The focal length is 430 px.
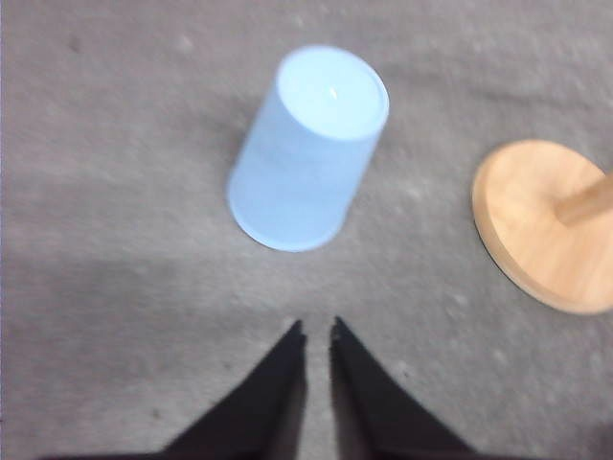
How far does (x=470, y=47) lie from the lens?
1.413ft

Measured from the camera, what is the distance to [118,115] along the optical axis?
0.980 ft

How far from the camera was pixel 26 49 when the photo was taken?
0.30m

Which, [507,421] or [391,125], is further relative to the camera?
[391,125]

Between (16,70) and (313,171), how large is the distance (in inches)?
9.02

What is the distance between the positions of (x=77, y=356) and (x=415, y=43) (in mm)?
374

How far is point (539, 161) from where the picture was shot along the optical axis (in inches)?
14.50

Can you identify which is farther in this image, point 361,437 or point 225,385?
point 225,385

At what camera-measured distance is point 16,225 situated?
0.826 ft

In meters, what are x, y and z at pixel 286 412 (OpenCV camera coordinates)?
(-0.006, 0.036, 0.086)

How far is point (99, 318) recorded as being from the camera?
24.2 centimetres

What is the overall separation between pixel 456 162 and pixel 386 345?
0.17 metres

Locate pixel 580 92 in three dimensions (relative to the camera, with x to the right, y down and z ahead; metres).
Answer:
(0.267, -0.139, 0.445)

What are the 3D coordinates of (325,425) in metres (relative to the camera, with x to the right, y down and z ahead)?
(0.004, 0.112, 0.248)

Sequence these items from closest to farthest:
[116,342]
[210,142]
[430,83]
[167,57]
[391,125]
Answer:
[116,342] < [210,142] < [167,57] < [391,125] < [430,83]

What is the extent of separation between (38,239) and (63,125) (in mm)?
81

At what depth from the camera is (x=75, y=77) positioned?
30.3 cm

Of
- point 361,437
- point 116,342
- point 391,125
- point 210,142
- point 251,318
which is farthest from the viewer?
point 391,125

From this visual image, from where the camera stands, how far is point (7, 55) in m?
0.30

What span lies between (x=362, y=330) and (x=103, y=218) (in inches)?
6.88

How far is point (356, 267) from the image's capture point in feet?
0.97

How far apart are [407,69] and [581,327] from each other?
0.837ft

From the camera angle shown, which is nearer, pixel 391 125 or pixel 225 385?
pixel 225 385
